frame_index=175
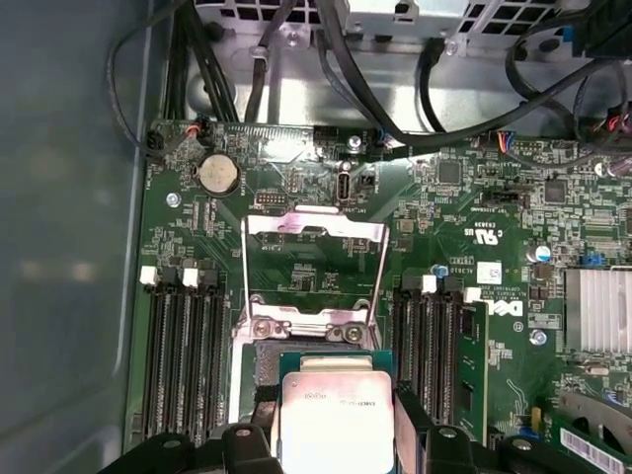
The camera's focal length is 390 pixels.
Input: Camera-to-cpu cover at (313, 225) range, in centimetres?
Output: 20.4
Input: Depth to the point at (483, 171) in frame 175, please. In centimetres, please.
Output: 21.2
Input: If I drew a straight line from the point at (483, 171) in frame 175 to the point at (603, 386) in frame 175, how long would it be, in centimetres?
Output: 12.9
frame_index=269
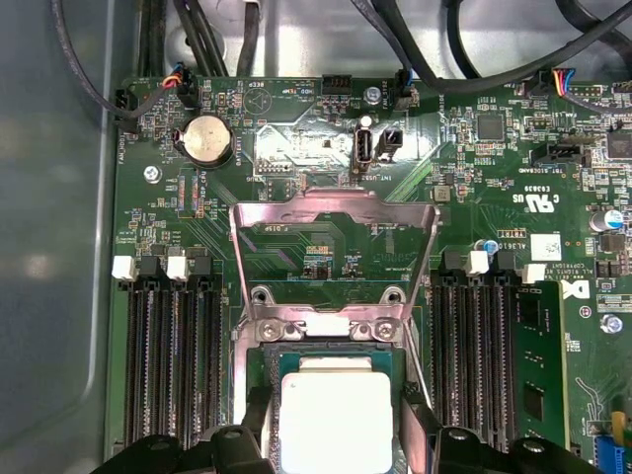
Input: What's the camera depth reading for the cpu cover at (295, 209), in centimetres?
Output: 16.4
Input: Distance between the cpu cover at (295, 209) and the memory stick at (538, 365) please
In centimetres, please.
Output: 11.0
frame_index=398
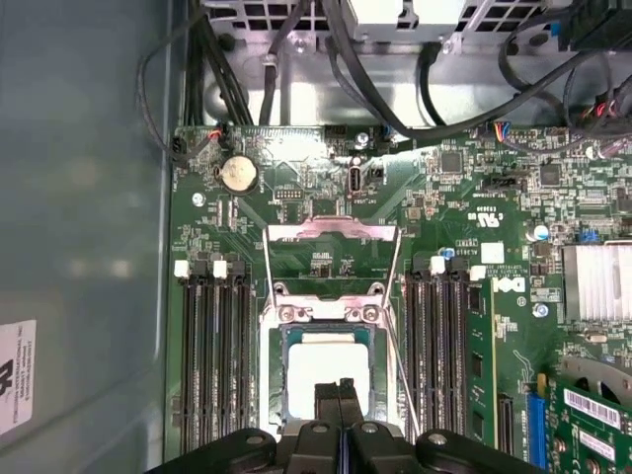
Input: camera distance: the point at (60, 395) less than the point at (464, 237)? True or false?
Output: True
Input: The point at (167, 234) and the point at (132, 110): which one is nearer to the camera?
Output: point at (132, 110)
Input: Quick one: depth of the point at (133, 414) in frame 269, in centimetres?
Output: 15.7
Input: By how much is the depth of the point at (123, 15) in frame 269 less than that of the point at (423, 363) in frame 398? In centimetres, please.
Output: 3.9
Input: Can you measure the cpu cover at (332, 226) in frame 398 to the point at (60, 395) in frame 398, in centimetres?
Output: 14.7
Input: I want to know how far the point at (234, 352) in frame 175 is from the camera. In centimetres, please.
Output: 19.9
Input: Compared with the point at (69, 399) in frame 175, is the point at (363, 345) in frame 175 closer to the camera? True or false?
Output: False
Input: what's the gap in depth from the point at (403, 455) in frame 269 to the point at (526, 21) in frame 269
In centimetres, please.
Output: 3.4
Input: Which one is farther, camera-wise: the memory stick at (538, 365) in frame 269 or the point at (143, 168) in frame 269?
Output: point at (143, 168) in frame 269
